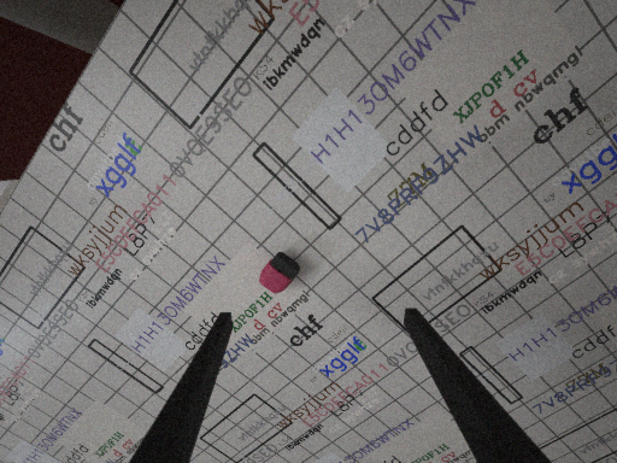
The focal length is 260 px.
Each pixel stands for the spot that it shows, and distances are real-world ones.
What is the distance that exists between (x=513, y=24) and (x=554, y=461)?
1.260 ft

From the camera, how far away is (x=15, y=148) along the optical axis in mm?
561

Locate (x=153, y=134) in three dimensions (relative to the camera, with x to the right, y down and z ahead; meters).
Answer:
(-0.108, -0.068, 0.184)

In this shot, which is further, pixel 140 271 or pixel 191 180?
pixel 140 271

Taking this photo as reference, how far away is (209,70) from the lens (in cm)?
17.0

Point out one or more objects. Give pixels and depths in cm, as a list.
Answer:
- plug [278,273]: 19.3 cm

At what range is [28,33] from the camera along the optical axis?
0.427m

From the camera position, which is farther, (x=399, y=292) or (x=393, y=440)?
(x=393, y=440)

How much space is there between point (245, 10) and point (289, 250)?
15.8 cm

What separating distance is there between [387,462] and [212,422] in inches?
7.23

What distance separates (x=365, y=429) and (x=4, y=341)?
1.160 feet

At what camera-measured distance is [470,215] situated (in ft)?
0.625

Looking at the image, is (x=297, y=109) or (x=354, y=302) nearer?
(x=297, y=109)

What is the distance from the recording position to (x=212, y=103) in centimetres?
17.6

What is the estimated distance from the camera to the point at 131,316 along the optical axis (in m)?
0.231

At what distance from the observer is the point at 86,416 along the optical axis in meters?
0.270

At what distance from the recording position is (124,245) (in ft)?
0.690

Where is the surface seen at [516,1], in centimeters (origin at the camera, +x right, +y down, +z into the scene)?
(12.1, -13.3, 15.2)
